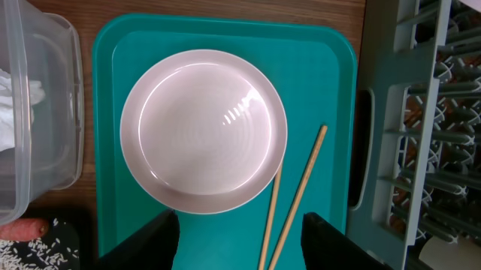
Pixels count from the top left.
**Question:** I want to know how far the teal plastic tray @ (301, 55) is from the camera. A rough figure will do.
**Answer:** 30 centimeters

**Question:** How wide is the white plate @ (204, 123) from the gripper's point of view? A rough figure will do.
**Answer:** 18 centimeters

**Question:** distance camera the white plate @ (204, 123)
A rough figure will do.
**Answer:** 29 centimeters

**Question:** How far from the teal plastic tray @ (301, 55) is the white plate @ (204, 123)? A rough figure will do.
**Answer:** 15 centimeters

